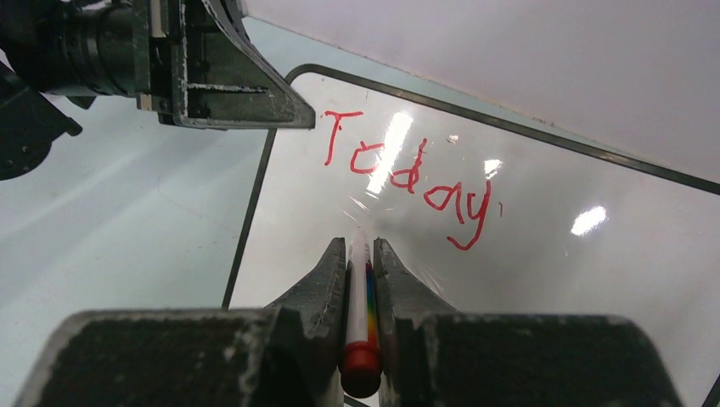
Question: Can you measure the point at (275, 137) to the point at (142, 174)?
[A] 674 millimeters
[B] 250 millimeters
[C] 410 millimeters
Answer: B

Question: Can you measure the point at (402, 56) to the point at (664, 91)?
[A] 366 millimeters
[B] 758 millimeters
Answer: A

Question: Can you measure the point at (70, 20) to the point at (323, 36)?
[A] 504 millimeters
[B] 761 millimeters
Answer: A

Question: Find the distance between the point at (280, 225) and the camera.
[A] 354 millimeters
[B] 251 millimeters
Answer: B

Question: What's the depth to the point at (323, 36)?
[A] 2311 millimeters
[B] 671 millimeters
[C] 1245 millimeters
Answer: B

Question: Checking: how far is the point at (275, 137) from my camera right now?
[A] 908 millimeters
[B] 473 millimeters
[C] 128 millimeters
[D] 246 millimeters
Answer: D

